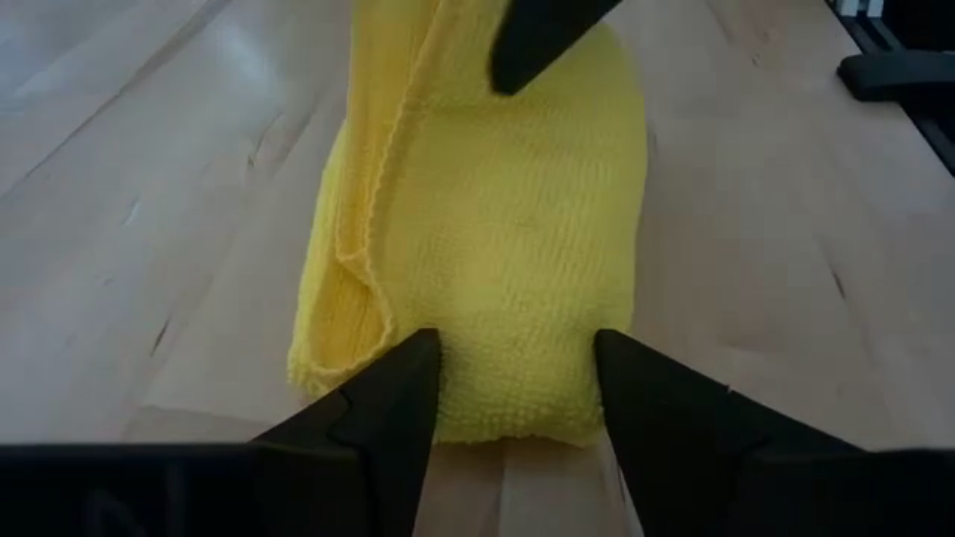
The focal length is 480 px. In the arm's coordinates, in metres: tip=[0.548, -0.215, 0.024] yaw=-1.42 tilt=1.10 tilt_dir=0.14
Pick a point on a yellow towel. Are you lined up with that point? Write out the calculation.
Yellow towel: at (493, 224)
Where the gripper would land if it went straight down: (525, 357)
Offset right in the image ≈ -0.009 m
Offset up in the image ≈ 0.024 m
Image right, in the arm's axes = (cos(yaw), sin(yaw)) = (cos(-1.42), sin(-1.42)) = (0.150, -0.989)
Image up, in the arm's axes = (-sin(yaw), cos(yaw)) = (0.989, 0.150)
Move = offset right × image right + offset up × image up = -0.009 × (0.150, -0.989) + 0.024 × (0.989, 0.150) = (0.022, 0.013) m
Target = tip + move = (0.548, -0.215) + (0.022, 0.013) = (0.570, -0.202) m
Length of the move = √(0.022² + 0.013²) = 0.026 m
Lined up (within 0.02 m)? 0.026 ≥ 0.02, so no
